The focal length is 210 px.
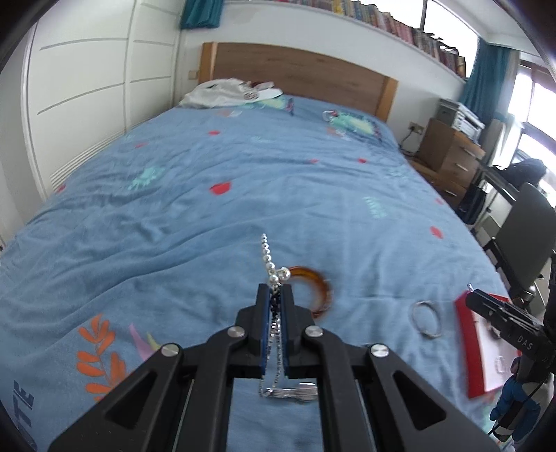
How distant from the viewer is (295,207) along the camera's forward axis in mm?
388

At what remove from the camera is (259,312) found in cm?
8.9

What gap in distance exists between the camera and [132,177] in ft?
1.291

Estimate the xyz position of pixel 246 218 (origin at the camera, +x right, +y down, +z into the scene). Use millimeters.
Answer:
(-46, -25, 341)

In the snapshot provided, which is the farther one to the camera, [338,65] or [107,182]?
[338,65]

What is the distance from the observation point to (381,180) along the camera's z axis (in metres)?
0.608

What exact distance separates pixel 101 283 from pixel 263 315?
259mm

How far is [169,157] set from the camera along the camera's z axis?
18.77 inches

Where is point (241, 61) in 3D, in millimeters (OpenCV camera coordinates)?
(-255, -1313, 1211)

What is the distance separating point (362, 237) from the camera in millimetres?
362

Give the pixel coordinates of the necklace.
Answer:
(272, 267)

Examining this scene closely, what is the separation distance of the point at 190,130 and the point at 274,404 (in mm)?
795

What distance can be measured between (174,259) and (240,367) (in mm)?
232

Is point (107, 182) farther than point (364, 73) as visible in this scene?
No

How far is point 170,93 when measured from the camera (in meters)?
1.374

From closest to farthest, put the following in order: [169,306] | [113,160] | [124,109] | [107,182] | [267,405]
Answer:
1. [267,405]
2. [169,306]
3. [107,182]
4. [113,160]
5. [124,109]

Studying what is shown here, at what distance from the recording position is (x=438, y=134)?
4.198 ft

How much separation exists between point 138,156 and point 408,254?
0.689 metres
